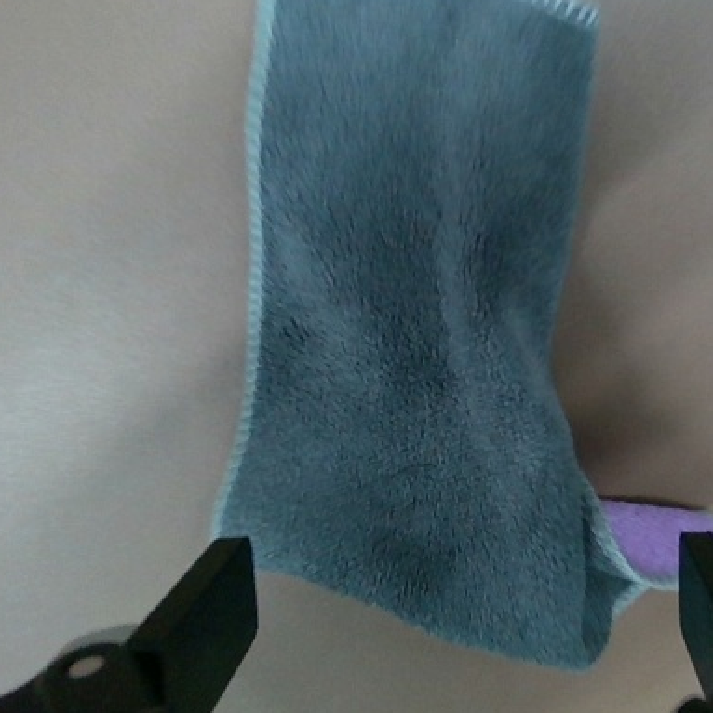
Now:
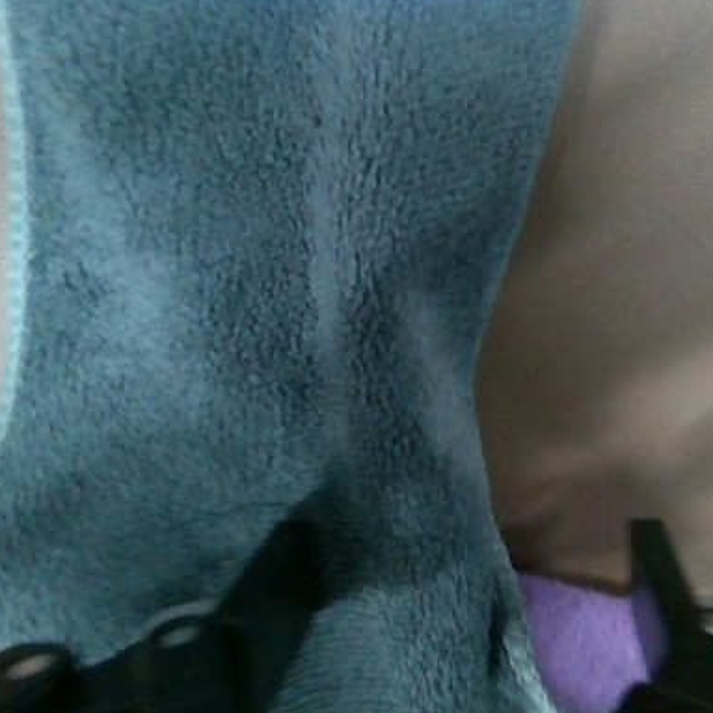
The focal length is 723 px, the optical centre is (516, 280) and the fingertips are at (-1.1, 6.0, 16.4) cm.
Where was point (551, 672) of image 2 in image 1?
[626, 553]
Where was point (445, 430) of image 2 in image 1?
[540, 391]
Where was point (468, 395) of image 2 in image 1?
[547, 373]
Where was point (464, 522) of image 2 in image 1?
[558, 446]
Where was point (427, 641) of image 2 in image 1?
[544, 529]
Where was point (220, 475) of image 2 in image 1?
[390, 448]
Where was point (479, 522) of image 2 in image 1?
[568, 449]
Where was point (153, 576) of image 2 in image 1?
[354, 519]
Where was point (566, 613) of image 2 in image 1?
[630, 518]
